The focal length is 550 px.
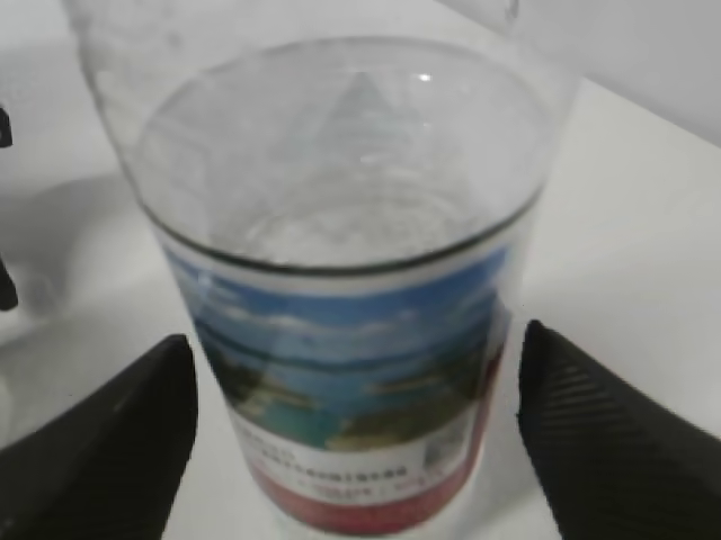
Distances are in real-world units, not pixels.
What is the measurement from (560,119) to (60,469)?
30.3 centimetres

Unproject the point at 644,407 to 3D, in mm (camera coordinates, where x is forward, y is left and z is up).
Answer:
(85, -43, -24)

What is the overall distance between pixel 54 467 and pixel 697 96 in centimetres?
33.0

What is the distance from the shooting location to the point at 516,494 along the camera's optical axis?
0.17 meters

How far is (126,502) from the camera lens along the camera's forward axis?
0.288 ft

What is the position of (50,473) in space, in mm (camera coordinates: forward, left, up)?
(70, 40, -28)

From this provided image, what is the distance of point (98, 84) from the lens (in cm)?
36.7

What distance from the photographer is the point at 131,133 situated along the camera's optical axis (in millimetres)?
322

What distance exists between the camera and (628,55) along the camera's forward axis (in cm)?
32.0

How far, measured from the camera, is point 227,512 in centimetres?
16.5

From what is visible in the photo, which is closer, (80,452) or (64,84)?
(80,452)

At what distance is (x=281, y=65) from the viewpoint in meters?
0.37

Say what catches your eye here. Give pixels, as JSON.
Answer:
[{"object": "bottle", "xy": [349, 280]}]

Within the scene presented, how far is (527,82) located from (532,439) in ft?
0.93

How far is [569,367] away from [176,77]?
345 millimetres

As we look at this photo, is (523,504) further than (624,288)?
No

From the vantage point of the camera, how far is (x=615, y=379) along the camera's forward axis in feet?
0.31

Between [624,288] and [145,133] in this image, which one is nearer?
[624,288]
